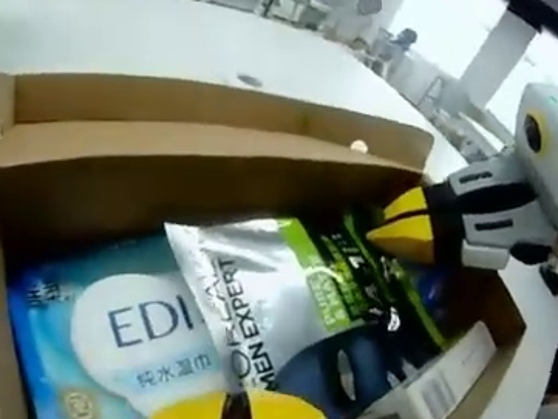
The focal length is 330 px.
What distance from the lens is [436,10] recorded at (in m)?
4.18

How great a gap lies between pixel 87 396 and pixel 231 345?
64 mm

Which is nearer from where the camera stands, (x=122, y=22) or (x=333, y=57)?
(x=122, y=22)

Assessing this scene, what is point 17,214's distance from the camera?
0.10 meters

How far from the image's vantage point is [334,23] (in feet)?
9.01

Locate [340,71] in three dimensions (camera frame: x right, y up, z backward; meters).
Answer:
(0.168, 0.360, -0.792)

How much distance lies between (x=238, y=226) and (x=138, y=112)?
0.503ft

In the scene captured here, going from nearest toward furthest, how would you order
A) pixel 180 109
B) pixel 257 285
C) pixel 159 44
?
pixel 257 285, pixel 180 109, pixel 159 44

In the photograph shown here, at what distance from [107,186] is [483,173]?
22.8 centimetres

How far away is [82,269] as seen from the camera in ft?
0.41

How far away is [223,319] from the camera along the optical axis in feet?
0.44

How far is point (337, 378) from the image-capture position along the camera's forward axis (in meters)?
0.14

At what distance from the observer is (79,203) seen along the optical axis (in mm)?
114

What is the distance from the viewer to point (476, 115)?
156.01 inches

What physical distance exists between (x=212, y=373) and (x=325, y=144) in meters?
0.24

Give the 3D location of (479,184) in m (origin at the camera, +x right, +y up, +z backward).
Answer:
(0.139, 0.020, -0.194)

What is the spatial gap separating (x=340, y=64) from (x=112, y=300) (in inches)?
36.19

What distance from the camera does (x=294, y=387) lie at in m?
0.12

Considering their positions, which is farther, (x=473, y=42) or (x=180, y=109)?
(x=473, y=42)

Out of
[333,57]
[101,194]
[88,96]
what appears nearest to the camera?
[101,194]

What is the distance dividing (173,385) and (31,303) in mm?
72

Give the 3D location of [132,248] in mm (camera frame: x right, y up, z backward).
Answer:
(-69, -17, -142)
